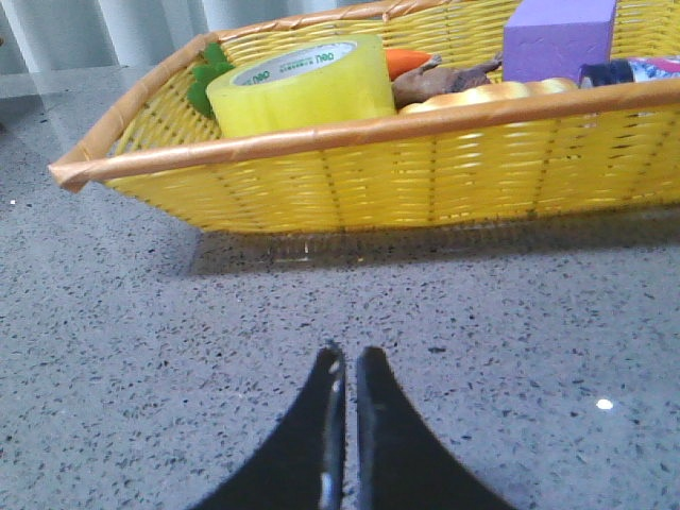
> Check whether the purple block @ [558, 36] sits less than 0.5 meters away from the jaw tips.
yes
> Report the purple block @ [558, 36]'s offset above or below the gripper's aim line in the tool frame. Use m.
up 0.077 meters
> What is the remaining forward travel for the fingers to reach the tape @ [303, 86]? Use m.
around 0.194 meters
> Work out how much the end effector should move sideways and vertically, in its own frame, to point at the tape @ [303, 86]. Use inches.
left 0.8 inches; up 2.0 inches
